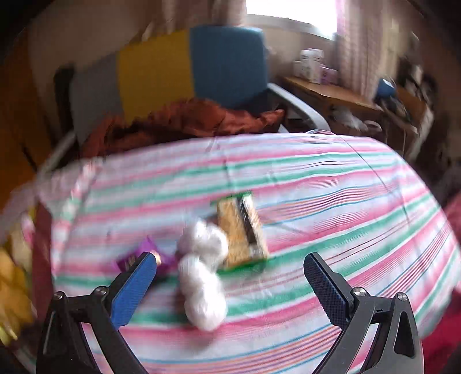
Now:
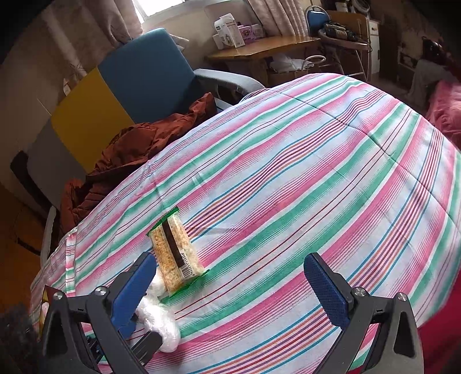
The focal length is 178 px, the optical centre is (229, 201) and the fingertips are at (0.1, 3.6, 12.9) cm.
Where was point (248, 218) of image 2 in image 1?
[314, 227]
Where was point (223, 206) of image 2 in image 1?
[293, 209]
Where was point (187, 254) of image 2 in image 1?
[260, 236]
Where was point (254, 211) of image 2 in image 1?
[319, 224]
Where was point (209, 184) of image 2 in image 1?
[282, 186]
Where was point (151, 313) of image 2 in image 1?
[205, 282]
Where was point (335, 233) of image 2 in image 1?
[369, 263]
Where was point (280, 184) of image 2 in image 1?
[341, 213]
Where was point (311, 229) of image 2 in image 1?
[355, 253]
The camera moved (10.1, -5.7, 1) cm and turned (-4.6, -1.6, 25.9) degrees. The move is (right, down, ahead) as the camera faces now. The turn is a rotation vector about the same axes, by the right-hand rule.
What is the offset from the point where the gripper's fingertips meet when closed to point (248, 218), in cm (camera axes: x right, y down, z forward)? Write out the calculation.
Same point in image 1: (314, 227)
Lens distortion: too large to triangulate
Depth by eye ~ 21.0 cm
Right of the camera = (x - centre x) * depth / focal length = (248 - 229) * 21.0 / 178 = 2.2 cm
Down from the camera = (y - centre y) * depth / focal length = (218 - 201) * 21.0 / 178 = 2.0 cm
From the fingertips = (right, down, depth) - fingertips = (2.2, 2.0, 21.0) - (0.1, 3.6, 12.9) = (2.1, -1.6, 8.1) cm
Would the fingertips close on that exact spot? no
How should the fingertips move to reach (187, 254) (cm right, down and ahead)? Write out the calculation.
Same point in image 1: (260, 236)
Lens distortion: small
Corrected for the turn = (260, 236) rotated by (4.6, 1.6, -25.9) degrees = (274, 204)
Disparity in x = 274 - 187 = 87 px
Pixels from centre = 274 - 229 = 45 px
Depth = (focal length * move right - pixels from centre * move ahead) / disparity = (178 * 10.1 - 45 * 1) / 87 = (1797.8 - 45) / 87 = 1752.8 / 87 = 20.1 cm
Right of the camera ~ -5.1 cm
Down from the camera ~ 6.4 cm
From the fingertips = (right, down, depth) - fingertips = (-5.1, 6.4, 20.1) - (0.1, 3.6, 12.9) = (-5.2, 2.8, 7.2) cm
Would the fingertips close on that exact spot? no
